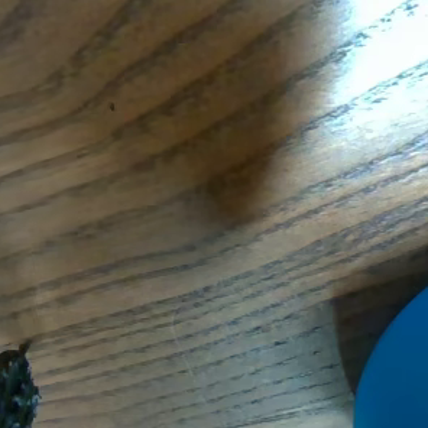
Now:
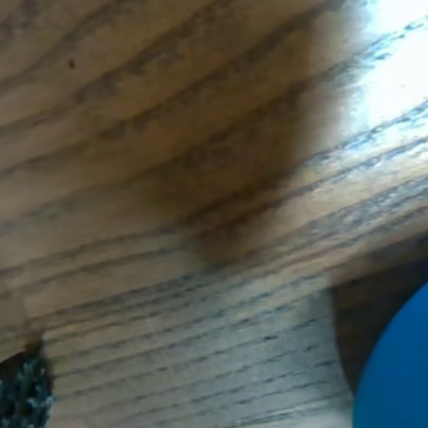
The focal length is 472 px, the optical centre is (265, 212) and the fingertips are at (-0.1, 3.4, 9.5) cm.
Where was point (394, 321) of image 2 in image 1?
[390, 328]
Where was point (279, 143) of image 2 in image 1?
[289, 173]
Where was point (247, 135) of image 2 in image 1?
[262, 166]
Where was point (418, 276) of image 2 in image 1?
[411, 288]
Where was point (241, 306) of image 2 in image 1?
[254, 315]
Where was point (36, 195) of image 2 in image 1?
[76, 217]
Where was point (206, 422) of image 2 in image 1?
[220, 421]
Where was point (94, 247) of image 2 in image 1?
[126, 263]
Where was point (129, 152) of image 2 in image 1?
[158, 181]
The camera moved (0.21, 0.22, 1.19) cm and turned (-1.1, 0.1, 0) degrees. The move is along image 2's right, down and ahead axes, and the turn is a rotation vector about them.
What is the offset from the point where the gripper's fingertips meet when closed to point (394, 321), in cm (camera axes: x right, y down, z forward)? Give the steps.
Match in image 1: (390, 328)
Lens distortion: small
Corrected for the turn = (390, 328) rotated by (1.1, -0.1, 0) degrees = (389, 318)
Parallax in x = 389 − 394 = -5 px, too small to triangulate
Estimated depth ≈ 8.4 cm
Right of the camera = (x − centre x) × depth / focal length = (394 − 265) × 8.4 / 472 = 2.3 cm
Down from the camera = (y − centre y) × depth / focal length = (321 − 212) × 8.4 / 472 = 1.9 cm
Offset = (right, down, depth) − fingertips = (2.3, 1.9, 8.4) − (-0.1, 3.4, 9.5) = (2.4, -1.5, -1.1) cm
Would closing now pinch that exact spot? maybe
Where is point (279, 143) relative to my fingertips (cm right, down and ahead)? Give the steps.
Match in image 1: (289, 173)
Lens distortion: small
Corrected for the turn = (289, 173) rotated by (1.1, -0.1, 0) degrees = (288, 164)
Parallax in y = 164 − 143 = 21 px
Pixels from centre = 164 − 212 = -48 px
Depth = (focal length × move down − pixels from centre × move ahead) / parallax = (472 × 0.22 − (-48) × 1.19) / 21 = (103.84 − (-57.12)) / 21 = 160.96 / 21 = 7.7 cm
Right of the camera = (x − centre x) × depth / focal length = (279 − 265) × 7.7 / 472 = 0.2 cm
Down from the camera = (y − centre y) × depth / focal length = (143 − 212) × 7.7 / 472 = -1.1 cm
Offset = (right, down, depth) − fingertips = (0.2, -1.1, 7.7) − (-0.1, 3.4, 9.5) = (0.3, -4.5, -1.8) cm
Would closing now pinch that exact spot? no
